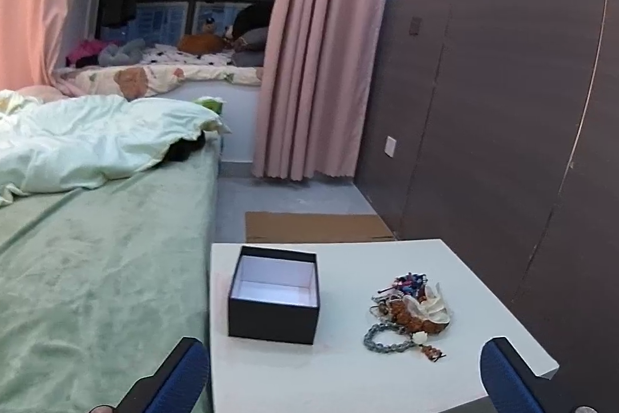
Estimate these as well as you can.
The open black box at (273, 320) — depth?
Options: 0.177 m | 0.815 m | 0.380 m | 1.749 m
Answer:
0.380 m
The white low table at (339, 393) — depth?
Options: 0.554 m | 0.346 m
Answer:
0.346 m
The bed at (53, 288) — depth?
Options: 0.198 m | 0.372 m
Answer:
0.372 m
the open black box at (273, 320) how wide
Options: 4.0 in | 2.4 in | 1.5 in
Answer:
4.0 in
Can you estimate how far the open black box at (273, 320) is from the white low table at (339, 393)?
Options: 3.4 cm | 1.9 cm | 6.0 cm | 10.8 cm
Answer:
10.8 cm
